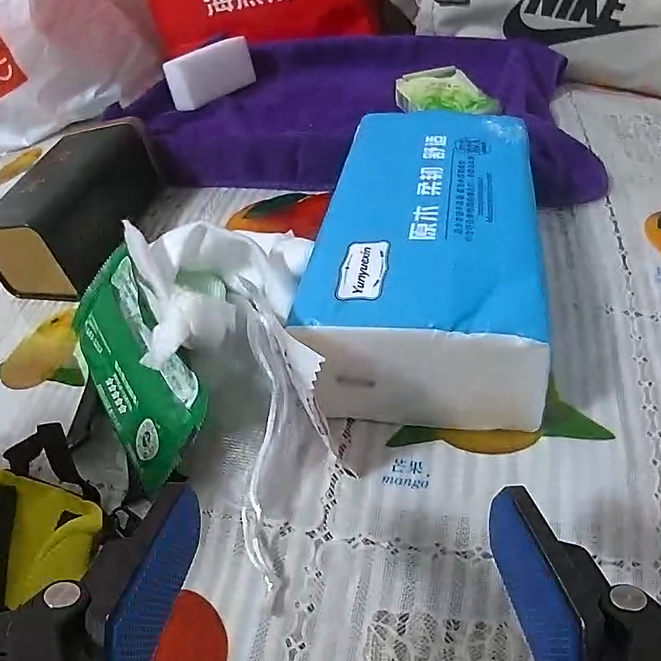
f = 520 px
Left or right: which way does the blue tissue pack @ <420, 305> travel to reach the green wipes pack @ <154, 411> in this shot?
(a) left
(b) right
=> (a) left
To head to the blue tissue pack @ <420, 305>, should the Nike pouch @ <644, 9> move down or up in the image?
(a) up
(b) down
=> (b) down
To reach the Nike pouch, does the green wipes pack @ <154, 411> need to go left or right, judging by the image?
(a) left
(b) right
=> (b) right
